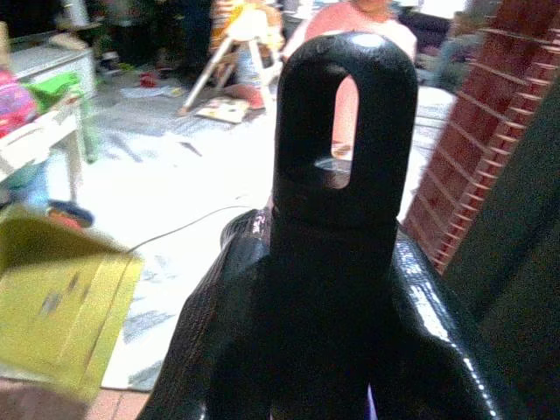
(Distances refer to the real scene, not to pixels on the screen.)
So how far is pixel (39, 84) from pixel (377, 264)? Round it. Answer: Best guess: 123 cm.
So how far is pixel (279, 101) from pixel (438, 165)? Round it. Answer: Best guess: 64 cm.
So how far is pixel (318, 371) from pixel (215, 309)? Round it. Answer: Best guess: 2 cm.
I want to know how far pixel (377, 264) is from the camera. Round it. Answer: Roughly 6 cm from the viewpoint.
checking depth order, pixel (215, 309) or pixel (438, 165) nearer the camera? Answer: Pixel (215, 309) is closer to the camera.
i need the depth for pixel (279, 101)
Round it. Answer: Depth: 6 cm.
Let me know the depth of pixel (318, 371). Round it. Answer: Around 6 cm.
Tell me how far into the scene pixel (151, 316) sits, measured from the camera. Round it. Answer: Maybe 97 cm.
